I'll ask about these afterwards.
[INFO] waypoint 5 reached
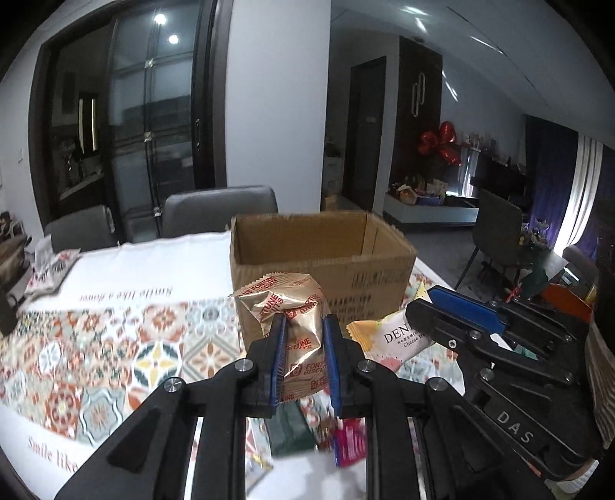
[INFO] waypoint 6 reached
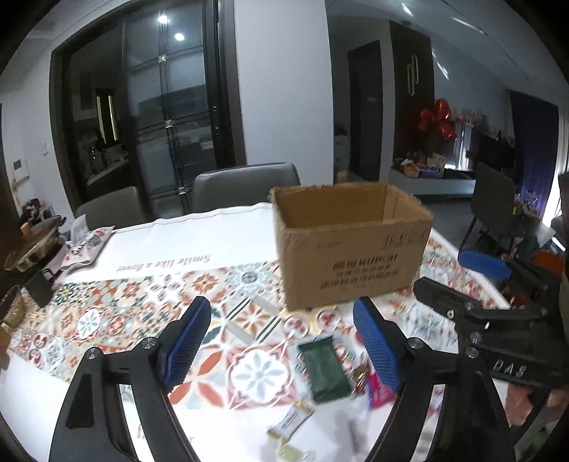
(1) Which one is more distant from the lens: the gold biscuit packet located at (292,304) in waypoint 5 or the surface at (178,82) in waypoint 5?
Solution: surface at (178,82) in waypoint 5
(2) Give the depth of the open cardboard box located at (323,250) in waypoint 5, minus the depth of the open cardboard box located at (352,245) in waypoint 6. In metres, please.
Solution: 0.14
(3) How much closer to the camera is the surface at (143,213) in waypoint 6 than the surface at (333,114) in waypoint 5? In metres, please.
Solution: 2.52
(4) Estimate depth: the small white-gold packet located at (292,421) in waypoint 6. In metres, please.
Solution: 0.19
